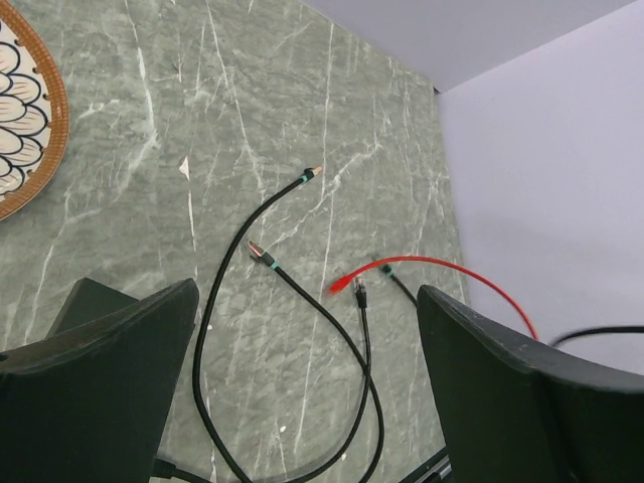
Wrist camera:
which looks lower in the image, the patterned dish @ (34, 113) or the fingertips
In the image, the fingertips appear lower than the patterned dish @ (34, 113).
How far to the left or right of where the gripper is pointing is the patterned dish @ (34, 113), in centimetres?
The left/right gap between the gripper fingers and the patterned dish @ (34, 113) measures 21.2 centimetres left.
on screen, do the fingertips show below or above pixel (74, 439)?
The fingertips appear above pixel (74, 439) in the frame.
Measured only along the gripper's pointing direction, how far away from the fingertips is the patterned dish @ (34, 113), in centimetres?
Along where the gripper points, the separation between its tips and the patterned dish @ (34, 113) is 17.8 centimetres.
